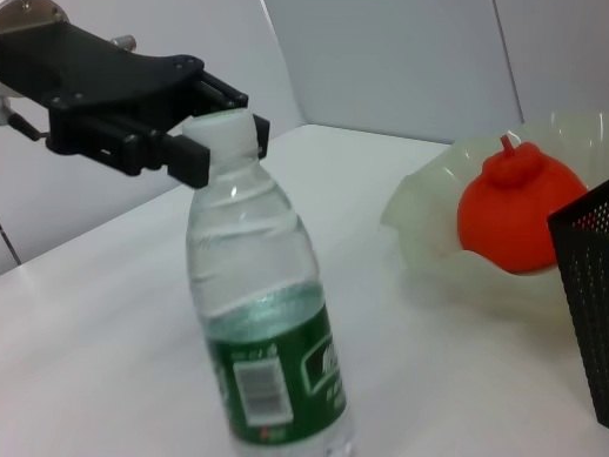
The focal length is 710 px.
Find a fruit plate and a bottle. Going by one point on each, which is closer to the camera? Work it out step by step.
Fruit plate: at (599, 145), depth ≈ 52.0 cm
Bottle: at (255, 287), depth ≈ 29.9 cm
Depths: 29.9 < 52.0
Closer to the camera: bottle
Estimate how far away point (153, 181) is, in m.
0.900
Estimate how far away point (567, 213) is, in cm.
29.9
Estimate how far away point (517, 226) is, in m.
0.445
